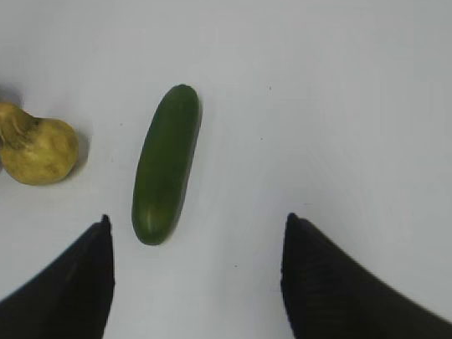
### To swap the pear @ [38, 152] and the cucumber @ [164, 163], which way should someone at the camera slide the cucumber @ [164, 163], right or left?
left

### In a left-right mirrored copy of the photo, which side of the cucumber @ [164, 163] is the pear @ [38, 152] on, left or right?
right

